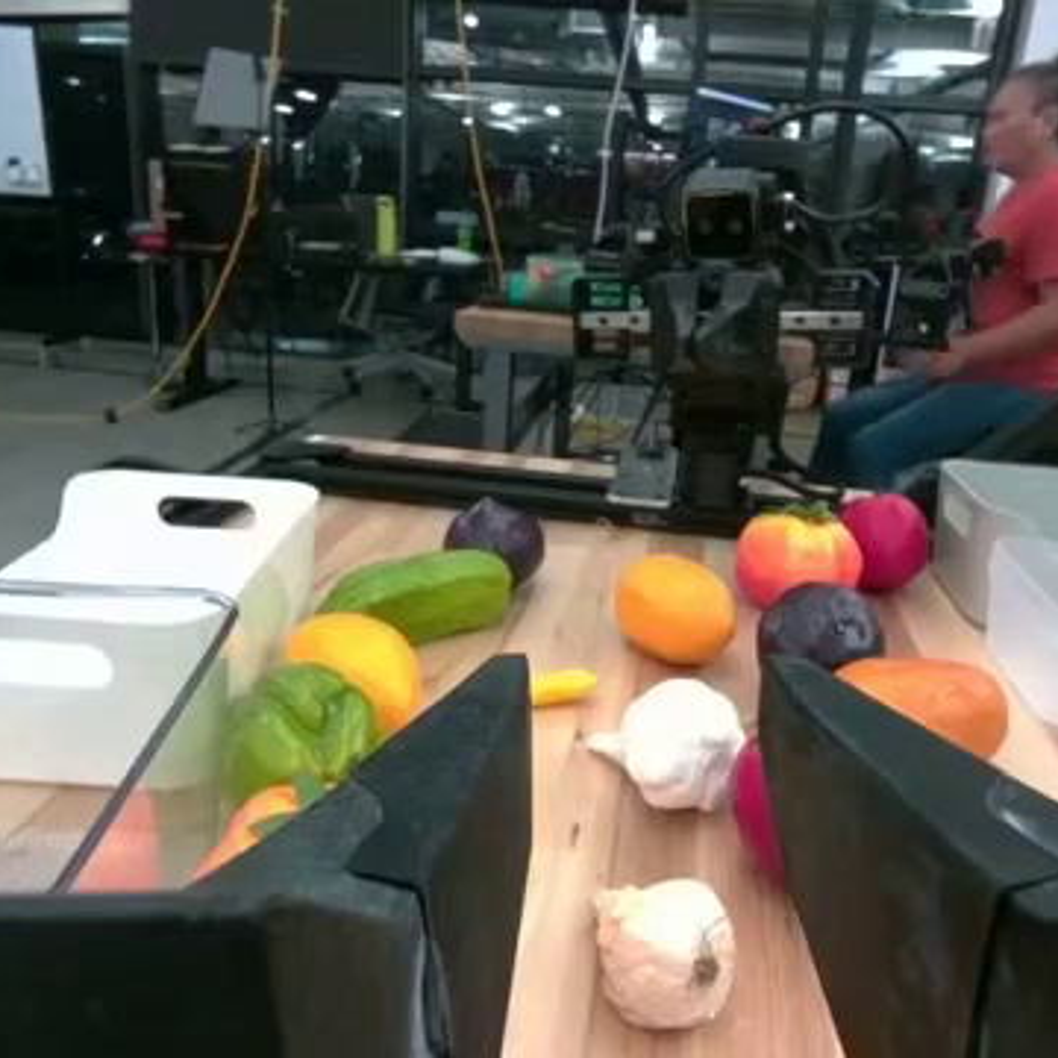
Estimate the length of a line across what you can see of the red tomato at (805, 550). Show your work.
Real size: about 7.5 cm
Edges: (735, 568), (852, 539)
Size in the image = sqrt((852 - 735)^2 + (568 - 539)^2) = 121 px
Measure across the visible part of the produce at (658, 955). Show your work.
Real size: about 4.2 cm
Edges: (601, 959), (733, 950)
Size in the image = sqrt((733 - 601)^2 + (959 - 950)^2) = 132 px
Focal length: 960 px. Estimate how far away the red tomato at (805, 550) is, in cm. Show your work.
Distance = focal length * real size / size in the image = 960 * 7.5 / 121 = 59.5 cm
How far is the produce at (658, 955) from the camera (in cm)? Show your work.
Distance = focal length * real size / size in the image = 960 * 4.2 / 132 = 30.5 cm
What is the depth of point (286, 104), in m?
3.917
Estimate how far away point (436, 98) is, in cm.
391.7
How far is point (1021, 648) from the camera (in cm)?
53.0
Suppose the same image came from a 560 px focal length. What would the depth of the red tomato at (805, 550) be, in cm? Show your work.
Distance = focal length * real size / size in the image = 560 * 7.5 / 121 = 34.7 cm
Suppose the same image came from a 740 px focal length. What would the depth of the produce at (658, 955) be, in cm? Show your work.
Distance = focal length * real size / size in the image = 740 * 4.2 / 132 = 23.5 cm
